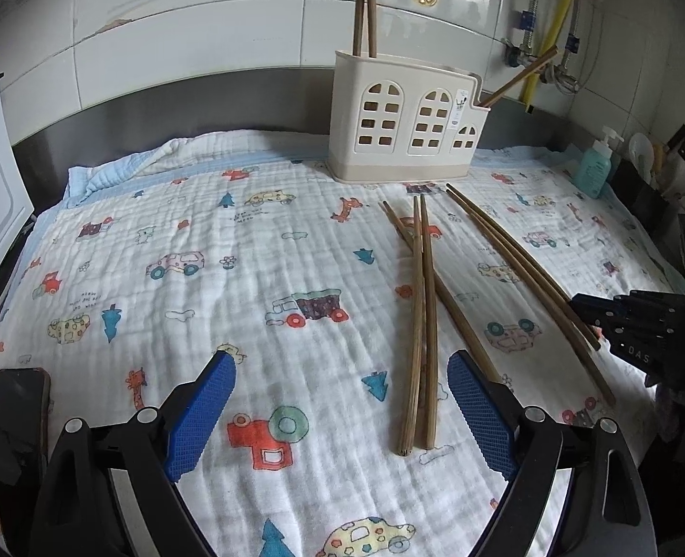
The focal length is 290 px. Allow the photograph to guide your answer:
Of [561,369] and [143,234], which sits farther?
[143,234]

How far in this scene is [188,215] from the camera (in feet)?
0.827

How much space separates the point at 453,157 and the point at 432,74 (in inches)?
4.76

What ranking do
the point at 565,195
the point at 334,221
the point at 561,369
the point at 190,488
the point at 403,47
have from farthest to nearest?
the point at 565,195, the point at 403,47, the point at 334,221, the point at 561,369, the point at 190,488

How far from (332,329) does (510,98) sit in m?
0.556

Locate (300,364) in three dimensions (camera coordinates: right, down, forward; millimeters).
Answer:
(-24, 51, 167)

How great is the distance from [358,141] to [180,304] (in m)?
0.229

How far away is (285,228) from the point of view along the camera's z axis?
0.813 feet

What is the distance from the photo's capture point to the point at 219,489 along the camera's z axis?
4.33 inches

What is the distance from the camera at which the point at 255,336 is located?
0.176 metres

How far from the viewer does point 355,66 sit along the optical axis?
217 mm

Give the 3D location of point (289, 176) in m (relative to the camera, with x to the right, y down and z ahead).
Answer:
(-0.059, -0.115, 0.313)

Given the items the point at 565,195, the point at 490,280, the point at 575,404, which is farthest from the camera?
the point at 565,195

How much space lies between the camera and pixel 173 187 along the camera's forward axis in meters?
0.285

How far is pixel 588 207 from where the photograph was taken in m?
0.383

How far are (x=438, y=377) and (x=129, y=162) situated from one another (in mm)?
420

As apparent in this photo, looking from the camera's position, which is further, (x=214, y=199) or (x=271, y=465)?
(x=214, y=199)

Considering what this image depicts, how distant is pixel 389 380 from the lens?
0.165m

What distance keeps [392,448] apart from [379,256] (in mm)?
148

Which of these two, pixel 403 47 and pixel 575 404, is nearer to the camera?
pixel 575 404

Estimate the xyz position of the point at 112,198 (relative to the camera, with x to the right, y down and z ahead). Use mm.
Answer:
(-280, -96, 267)

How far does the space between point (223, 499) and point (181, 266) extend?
171 mm

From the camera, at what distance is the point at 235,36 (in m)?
0.264
